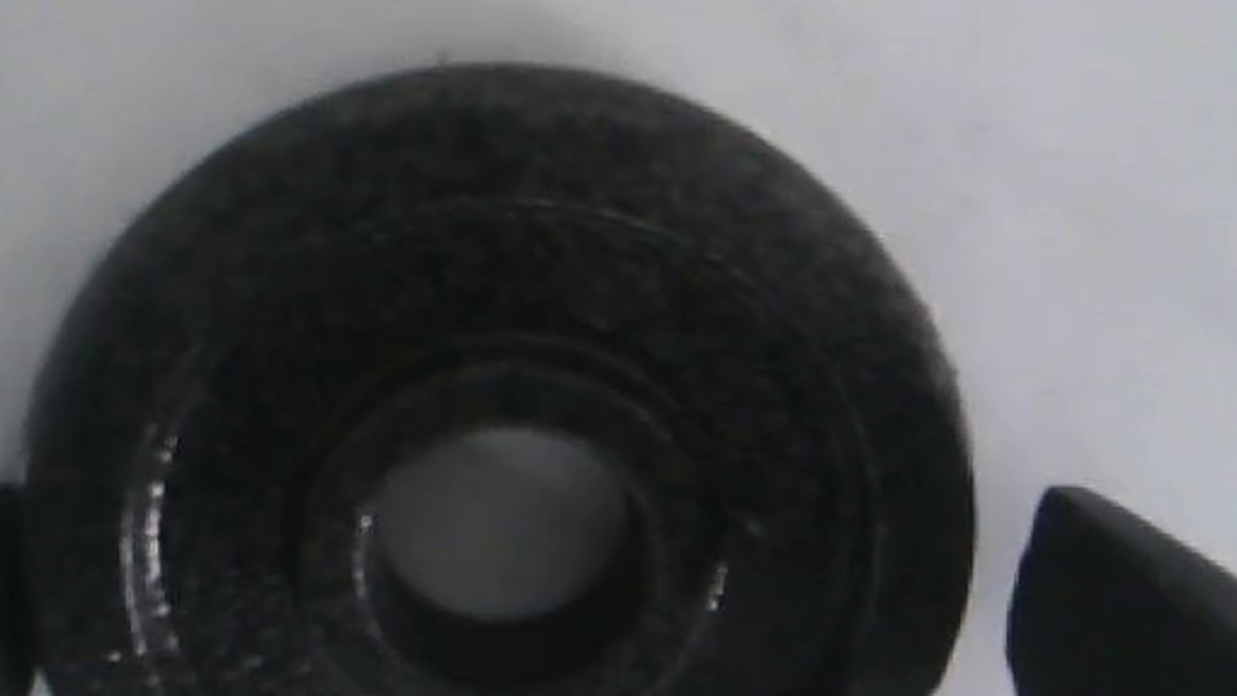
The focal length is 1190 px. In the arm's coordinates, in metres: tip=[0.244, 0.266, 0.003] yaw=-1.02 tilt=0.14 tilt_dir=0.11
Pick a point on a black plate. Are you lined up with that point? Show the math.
Black plate: at (508, 265)
Spot straight below the gripper: (523, 563)
Error right in the image ≈ -0.003 m
Error up in the image ≈ 0.033 m
Image right, in the arm's axes = (cos(yaw), sin(yaw)) = (cos(-1.02), sin(-1.02)) = (0.523, -0.852)
Image up, in the arm's axes = (-sin(yaw), cos(yaw)) = (0.852, 0.523)
Move = error right × image right + error up × image up = -0.003 × (0.523, -0.852) + 0.033 × (0.852, 0.523) = (0.027, 0.020) m
Goal = tip + move = (0.244, 0.266) + (0.027, 0.020) = (0.271, 0.286) m
Distance to move = √(0.027² + 0.020²) = 0.034 m
Lined up (within 0.02 m)? 0.034 ≥ 0.02, so no
